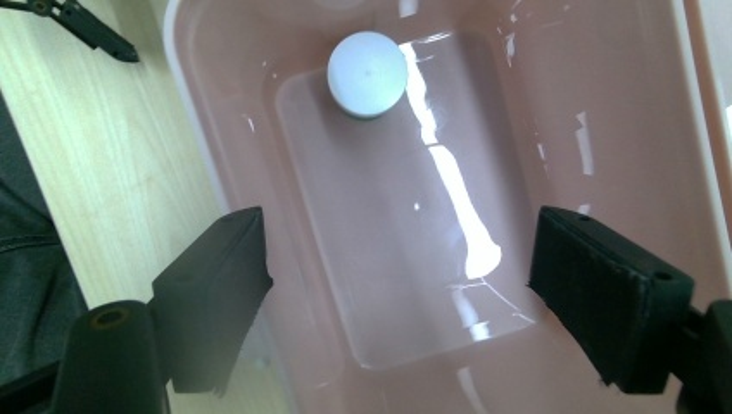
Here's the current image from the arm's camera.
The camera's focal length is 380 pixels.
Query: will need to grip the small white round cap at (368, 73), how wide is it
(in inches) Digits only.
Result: 1.6
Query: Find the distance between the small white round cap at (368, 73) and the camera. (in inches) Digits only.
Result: 7.3
